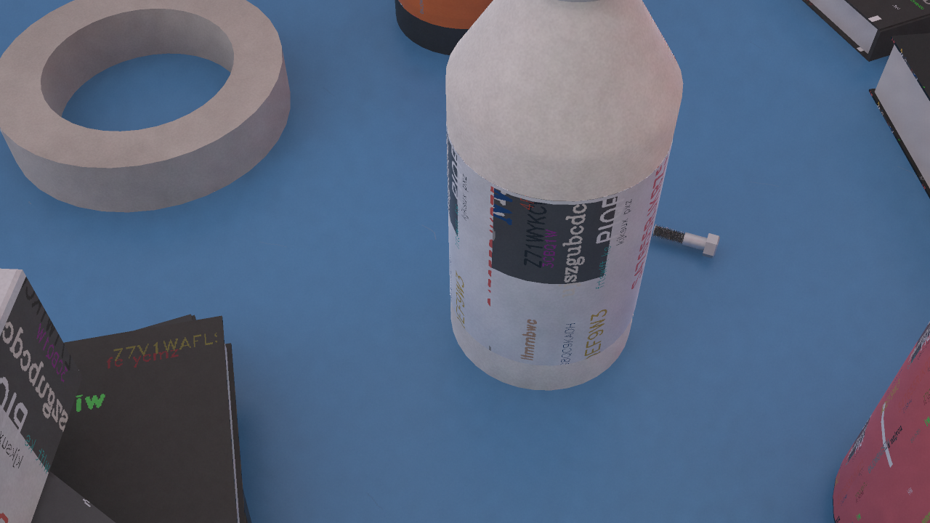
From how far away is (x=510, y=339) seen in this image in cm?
30.5

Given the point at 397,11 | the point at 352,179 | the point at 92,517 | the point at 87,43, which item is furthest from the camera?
the point at 397,11

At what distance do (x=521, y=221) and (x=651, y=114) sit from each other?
44mm

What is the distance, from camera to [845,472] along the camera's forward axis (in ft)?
0.939

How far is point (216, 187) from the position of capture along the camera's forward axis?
1.247 feet

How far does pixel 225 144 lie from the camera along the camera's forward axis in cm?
37.0

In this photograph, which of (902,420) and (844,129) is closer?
(902,420)

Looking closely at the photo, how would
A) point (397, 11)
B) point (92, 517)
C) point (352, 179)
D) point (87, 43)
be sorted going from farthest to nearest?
1. point (397, 11)
2. point (87, 43)
3. point (352, 179)
4. point (92, 517)

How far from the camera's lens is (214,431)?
0.274m

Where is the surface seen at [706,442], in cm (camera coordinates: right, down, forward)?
(7.7, 5.8, 31.1)

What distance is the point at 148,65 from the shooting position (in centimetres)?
42.9

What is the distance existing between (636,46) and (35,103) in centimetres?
25.1

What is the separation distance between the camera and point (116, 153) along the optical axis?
36.0cm

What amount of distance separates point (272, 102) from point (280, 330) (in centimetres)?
9.9

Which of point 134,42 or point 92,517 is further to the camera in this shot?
point 134,42

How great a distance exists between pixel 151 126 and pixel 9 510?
213mm

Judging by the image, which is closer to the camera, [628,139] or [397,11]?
[628,139]

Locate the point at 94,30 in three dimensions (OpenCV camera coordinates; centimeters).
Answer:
(-15.7, -9.8, 41.3)

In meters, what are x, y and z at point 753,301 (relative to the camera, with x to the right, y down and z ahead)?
(0.102, 0.014, 0.347)

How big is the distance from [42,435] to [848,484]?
219 mm

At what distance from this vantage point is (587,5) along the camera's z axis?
22.8 centimetres

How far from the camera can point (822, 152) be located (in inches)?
15.53

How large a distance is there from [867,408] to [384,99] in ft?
0.737
